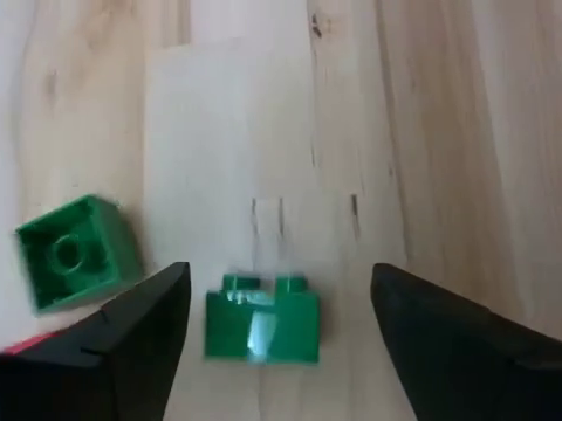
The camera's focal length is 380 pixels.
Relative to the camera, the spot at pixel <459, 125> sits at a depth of 14.2 cm.
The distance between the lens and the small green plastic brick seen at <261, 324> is 11.0 cm.
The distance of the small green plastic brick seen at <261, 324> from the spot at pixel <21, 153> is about 13.1 cm.
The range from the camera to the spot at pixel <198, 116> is 15.2 cm.
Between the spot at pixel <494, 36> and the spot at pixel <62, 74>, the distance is 17.7 cm.
